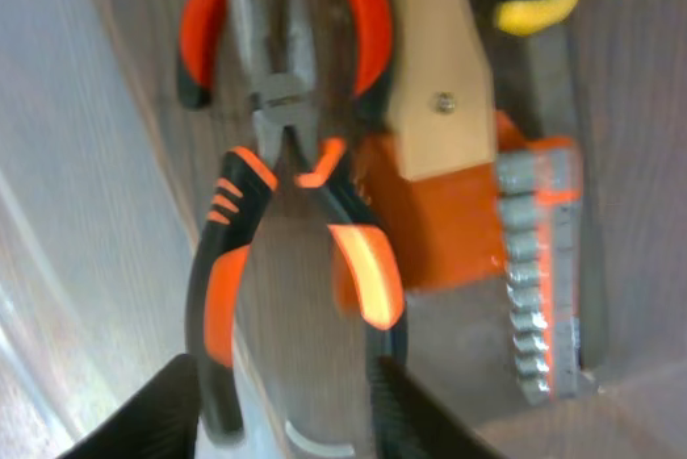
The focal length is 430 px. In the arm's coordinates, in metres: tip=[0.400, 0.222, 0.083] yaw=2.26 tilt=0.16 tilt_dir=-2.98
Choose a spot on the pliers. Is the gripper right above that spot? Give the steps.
Pliers: pixel (384, 308)
Spot straight below the gripper: (266, 243)
Error right in the picture ≈ 0.034 m
Error up in the picture ≈ -0.002 m
Picture right, in the arm's axes = (cos(yaw), sin(yaw)) = (cos(2.26), sin(2.26)) = (-0.636, 0.772)
Picture up, in the arm's axes = (-sin(yaw), cos(yaw)) = (-0.772, -0.636)
Move = error right * picture right + error up * picture up = 0.034 * (-0.636, 0.772) + (-0.002) * (-0.772, -0.636) = (-0.020, 0.028) m
Target = tip + move = (0.400, 0.222) + (-0.020, 0.028) = (0.380, 0.250) m
Length of the move = sqrt((-0.020)^2 + 0.028^2) = 0.034 m
Lined up (within 0.02 m)? 0.034 >= 0.02, so no
